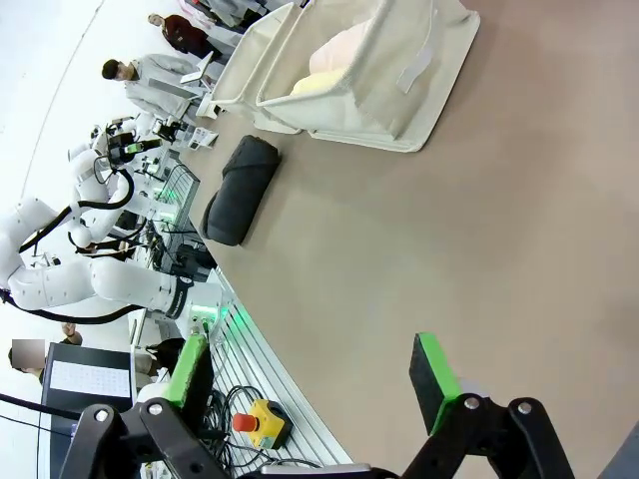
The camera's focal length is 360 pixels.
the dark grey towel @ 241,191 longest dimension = 21.1 centimetres.
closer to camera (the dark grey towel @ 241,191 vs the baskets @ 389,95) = The baskets.
